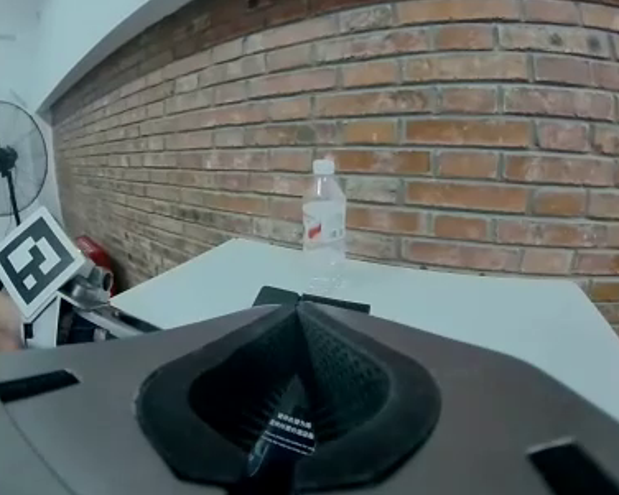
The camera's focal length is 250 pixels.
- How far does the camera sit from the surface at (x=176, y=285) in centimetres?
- 46.4 centimetres, roughly.
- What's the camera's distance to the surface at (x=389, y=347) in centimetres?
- I'd say 8.3 centimetres.
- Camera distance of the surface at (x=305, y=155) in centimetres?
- Close to 51.9 centimetres.
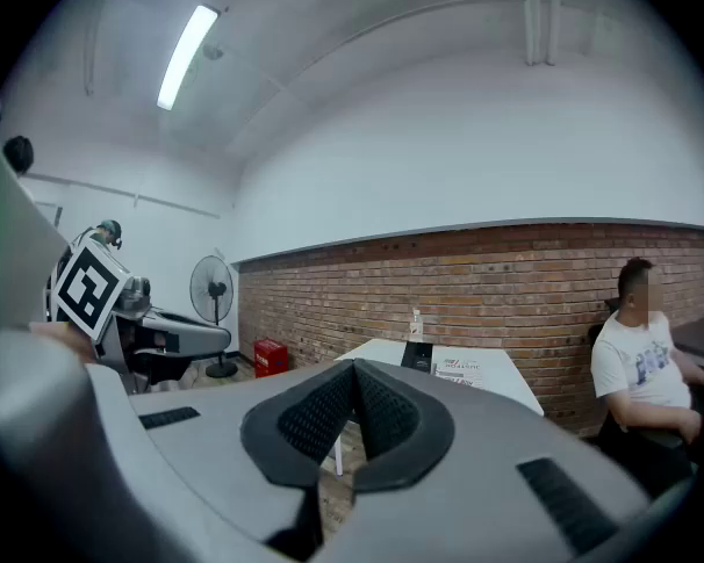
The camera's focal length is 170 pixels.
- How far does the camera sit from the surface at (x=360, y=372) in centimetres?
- 9.9 centimetres, roughly.
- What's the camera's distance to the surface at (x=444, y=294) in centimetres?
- I'd say 96.5 centimetres.
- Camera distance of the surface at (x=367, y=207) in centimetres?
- Close to 110.6 centimetres.
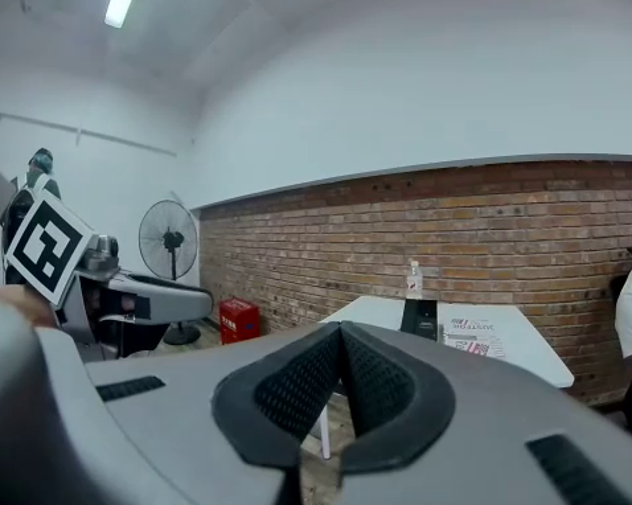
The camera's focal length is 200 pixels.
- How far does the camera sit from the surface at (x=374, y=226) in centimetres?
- 108.9 centimetres, roughly.
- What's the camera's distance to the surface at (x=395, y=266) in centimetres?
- I'd say 102.9 centimetres.
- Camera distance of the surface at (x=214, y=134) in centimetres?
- Close to 196.5 centimetres.
